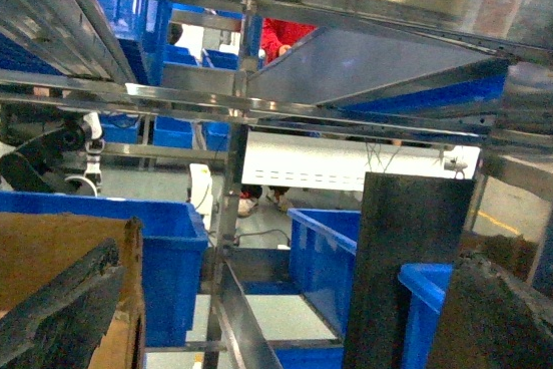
Robot, how far are your fingertips from the dark post seen at 376,280 in millimeters? Format: JSON
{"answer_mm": 409}
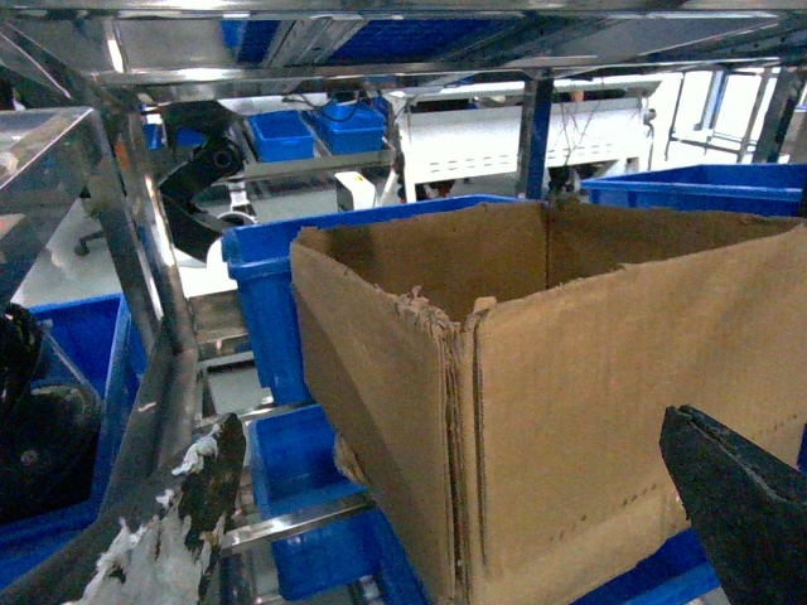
Robot, how far are your fingertips from the box seen at 593,380 in millimeters? Format: JSON
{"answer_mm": 183}
